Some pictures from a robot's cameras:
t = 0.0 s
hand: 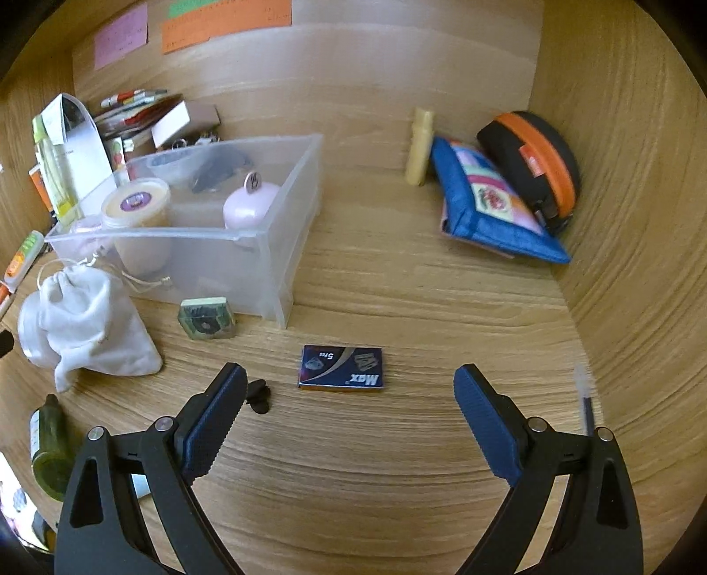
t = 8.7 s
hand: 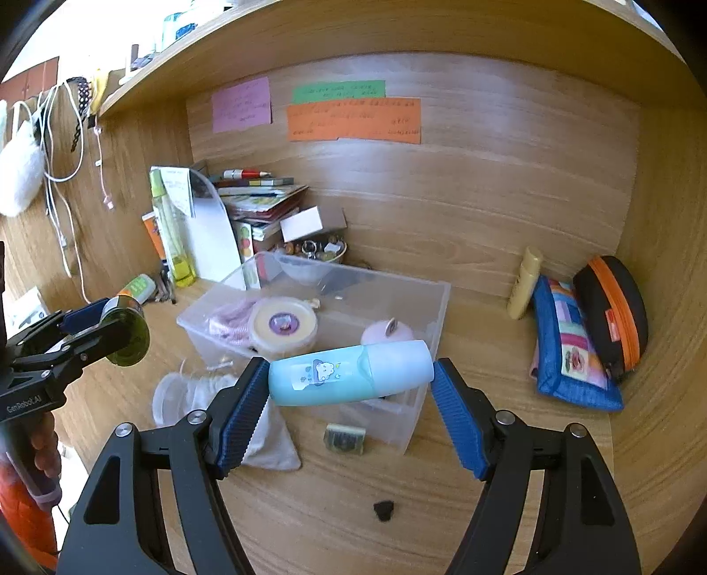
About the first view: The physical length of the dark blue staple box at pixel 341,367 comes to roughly 48 mm.
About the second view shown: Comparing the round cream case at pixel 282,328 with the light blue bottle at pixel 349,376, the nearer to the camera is the light blue bottle.
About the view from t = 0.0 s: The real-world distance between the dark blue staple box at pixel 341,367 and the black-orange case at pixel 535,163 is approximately 227 mm.
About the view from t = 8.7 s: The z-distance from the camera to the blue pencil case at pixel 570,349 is 206 mm.
